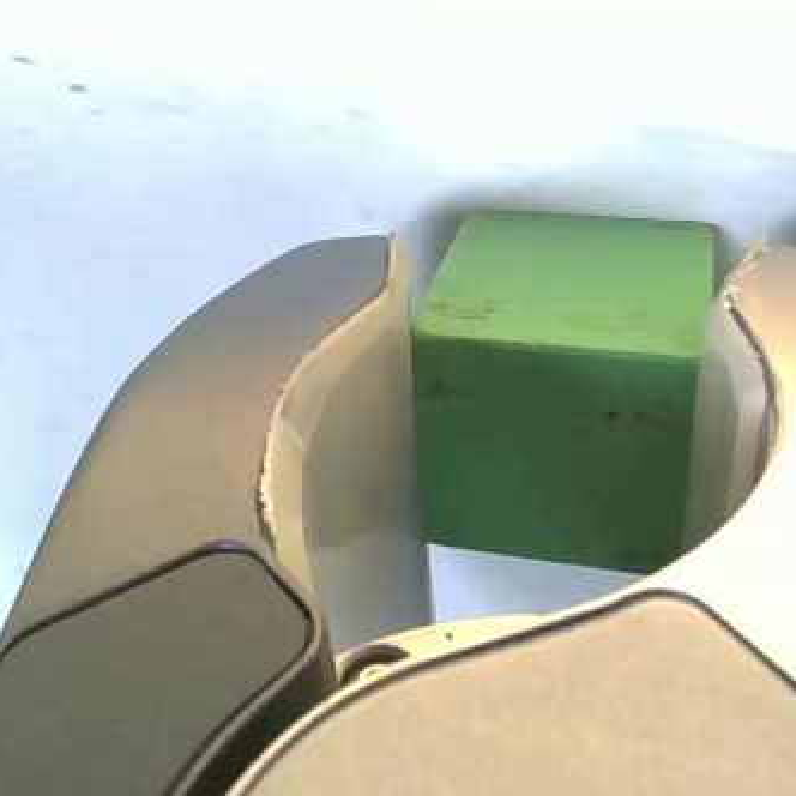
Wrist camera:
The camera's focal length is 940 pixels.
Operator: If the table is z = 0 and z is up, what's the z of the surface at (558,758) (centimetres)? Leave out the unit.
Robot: 10.8
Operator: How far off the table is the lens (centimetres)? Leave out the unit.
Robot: 14.0
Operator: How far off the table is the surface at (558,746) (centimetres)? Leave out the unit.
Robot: 10.7
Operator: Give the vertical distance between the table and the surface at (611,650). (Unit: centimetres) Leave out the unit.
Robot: 10.0
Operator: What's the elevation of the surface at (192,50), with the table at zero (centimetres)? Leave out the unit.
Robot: 0.0
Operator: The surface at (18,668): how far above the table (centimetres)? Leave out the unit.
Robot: 10.8
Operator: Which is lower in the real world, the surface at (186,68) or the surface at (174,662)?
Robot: surface at (186,68)
